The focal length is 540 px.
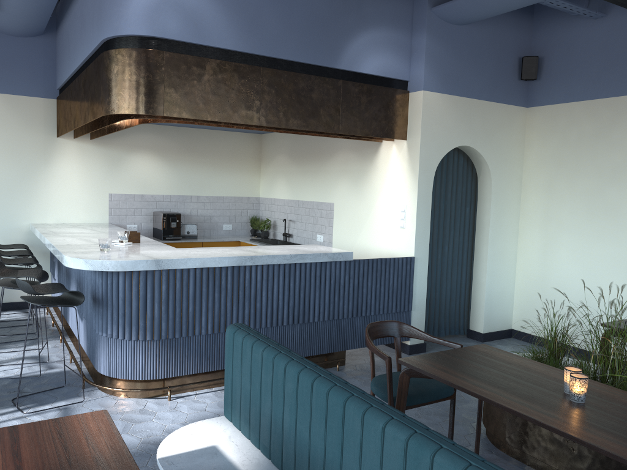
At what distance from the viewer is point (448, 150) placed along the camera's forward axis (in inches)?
222

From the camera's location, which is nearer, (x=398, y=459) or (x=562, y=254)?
(x=398, y=459)

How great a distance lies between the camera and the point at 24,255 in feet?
19.0

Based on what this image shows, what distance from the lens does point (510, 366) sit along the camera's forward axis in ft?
9.68

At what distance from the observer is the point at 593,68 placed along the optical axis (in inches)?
218

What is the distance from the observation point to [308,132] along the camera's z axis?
520 centimetres

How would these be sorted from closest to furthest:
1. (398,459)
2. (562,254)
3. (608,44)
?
(398,459) < (608,44) < (562,254)

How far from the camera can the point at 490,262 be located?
6.13m

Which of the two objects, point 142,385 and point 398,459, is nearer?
point 398,459

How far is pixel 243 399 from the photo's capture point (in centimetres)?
267

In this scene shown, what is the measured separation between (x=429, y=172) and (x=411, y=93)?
2.72 feet

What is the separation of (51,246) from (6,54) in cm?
320

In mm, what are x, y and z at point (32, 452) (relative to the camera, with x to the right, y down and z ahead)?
(-953, 737, 1839)

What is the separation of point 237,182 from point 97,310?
4.29 meters

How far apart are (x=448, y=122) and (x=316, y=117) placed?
4.90ft

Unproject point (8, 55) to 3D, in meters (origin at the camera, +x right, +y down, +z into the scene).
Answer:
(-3.70, -2.18, 6.59)

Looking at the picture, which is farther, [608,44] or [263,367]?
[608,44]

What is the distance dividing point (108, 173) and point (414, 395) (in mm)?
5573

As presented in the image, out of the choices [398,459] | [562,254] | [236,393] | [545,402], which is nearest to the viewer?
[398,459]

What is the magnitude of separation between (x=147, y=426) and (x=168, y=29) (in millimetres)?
2960

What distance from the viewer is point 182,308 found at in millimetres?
4279

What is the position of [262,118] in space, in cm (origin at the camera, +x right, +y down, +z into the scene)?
(-44, -101, 472)

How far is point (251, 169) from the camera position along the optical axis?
331 inches
